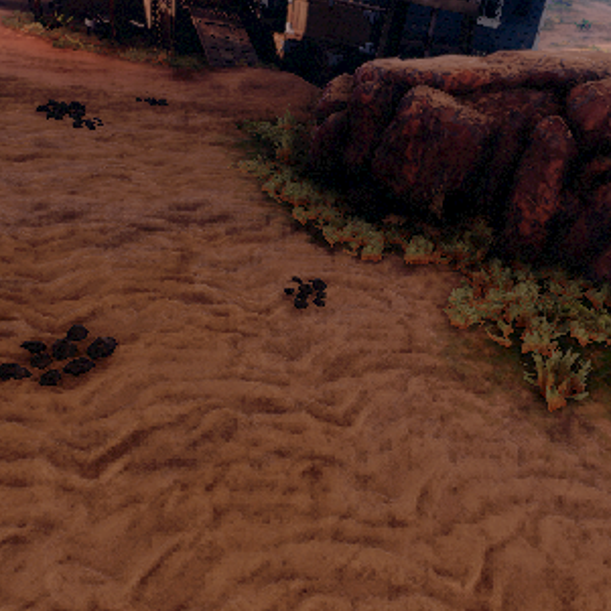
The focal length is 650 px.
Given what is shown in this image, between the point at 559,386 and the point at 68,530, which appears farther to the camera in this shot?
the point at 559,386

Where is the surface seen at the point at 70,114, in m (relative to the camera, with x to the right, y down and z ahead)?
(-3.00, -2.49, 9.22)

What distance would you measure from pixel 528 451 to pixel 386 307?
1876mm

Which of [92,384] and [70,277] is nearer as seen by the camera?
[92,384]

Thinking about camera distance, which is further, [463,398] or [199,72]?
[199,72]

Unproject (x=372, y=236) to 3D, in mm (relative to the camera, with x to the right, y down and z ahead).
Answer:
(719, -680, 6510)

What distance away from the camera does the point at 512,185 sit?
653cm

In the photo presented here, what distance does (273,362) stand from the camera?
4.44 meters

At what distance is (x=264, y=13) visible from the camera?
14.7 metres

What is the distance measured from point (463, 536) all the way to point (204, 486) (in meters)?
1.34

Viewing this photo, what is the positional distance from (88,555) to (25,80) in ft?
31.1

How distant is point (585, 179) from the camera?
6453 millimetres

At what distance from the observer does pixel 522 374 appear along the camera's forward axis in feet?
15.2

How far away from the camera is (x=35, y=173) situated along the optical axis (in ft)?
23.2

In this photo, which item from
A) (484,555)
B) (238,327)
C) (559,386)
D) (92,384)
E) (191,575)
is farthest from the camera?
(238,327)

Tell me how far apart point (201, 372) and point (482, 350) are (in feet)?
6.98

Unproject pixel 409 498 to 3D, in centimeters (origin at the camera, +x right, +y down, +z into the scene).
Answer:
(57, 104, 339)

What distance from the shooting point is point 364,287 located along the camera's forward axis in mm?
5708

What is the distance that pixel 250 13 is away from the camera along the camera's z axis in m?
15.2

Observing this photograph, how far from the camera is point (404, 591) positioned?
2.89 meters

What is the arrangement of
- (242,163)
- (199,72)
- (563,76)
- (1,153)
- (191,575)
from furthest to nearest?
(199,72) > (242,163) > (1,153) > (563,76) > (191,575)

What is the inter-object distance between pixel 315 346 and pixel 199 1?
12.9 metres

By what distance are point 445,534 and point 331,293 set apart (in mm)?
2642
